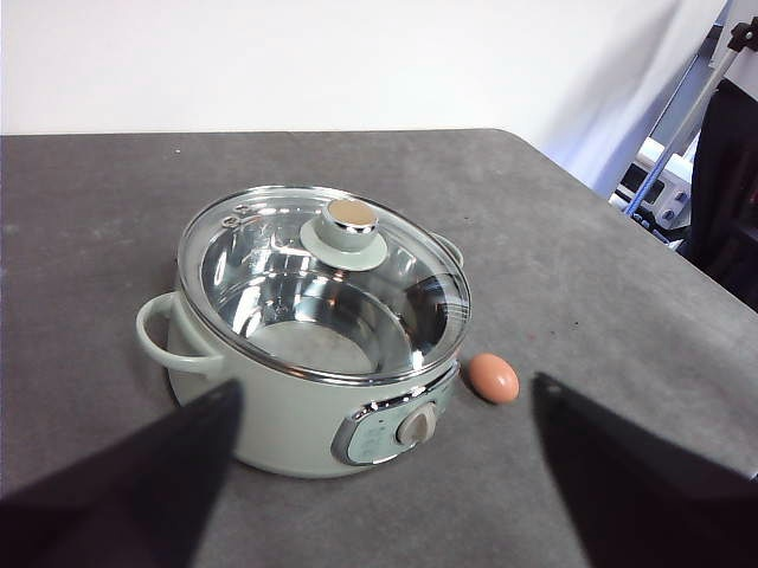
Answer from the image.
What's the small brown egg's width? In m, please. 0.060 m
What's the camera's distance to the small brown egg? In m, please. 0.559 m
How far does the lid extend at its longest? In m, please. 0.229 m
